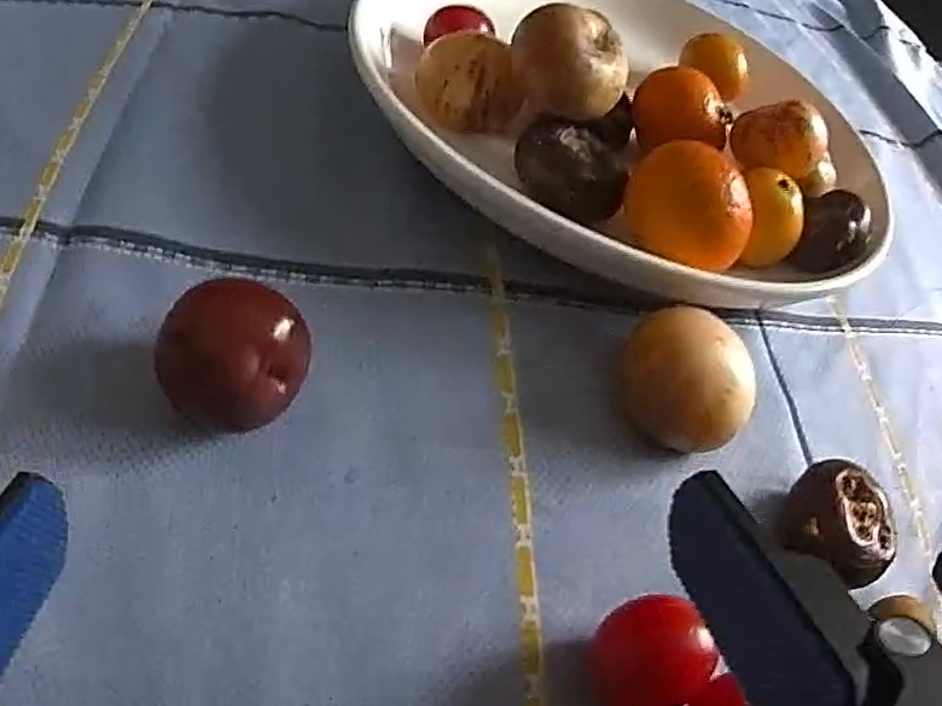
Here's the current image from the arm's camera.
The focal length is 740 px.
Give a pixel on the white bowl, and its distance along the optical axis in cm.
[377, 48], 28.5 cm
Tell me if the dark red plum at [232, 356] would slide into a 2 cm opening without touching the sides. (yes/no)
no
Point to a dark wrinkled fruit.
[842, 521]
Where in the image do you see a pale pear, and how far from the camera (in cm)?
[687, 377], 19.6 cm
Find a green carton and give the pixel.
I'd need a view that shows the green carton, and this one doesn't.
